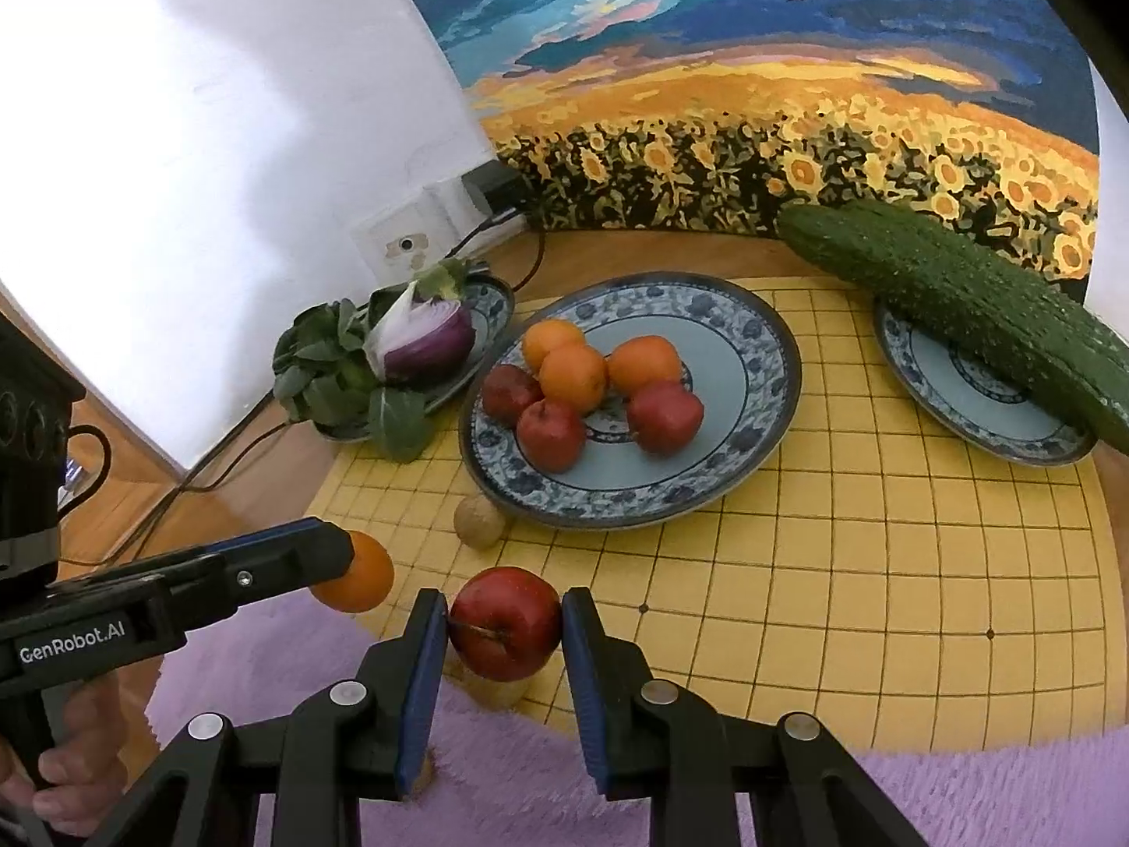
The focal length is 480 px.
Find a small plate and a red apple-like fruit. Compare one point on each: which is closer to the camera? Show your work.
Small plate: pixel (741, 358), depth ≈ 21.3 cm
Red apple-like fruit: pixel (507, 615), depth ≈ 11.2 cm
Compare the depths: 11.2 < 21.3
Answer: red apple-like fruit
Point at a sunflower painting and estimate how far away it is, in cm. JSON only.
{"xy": [681, 94], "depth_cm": 22.9}
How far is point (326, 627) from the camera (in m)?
0.222
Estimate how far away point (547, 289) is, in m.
0.352
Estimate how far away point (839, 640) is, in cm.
12.9
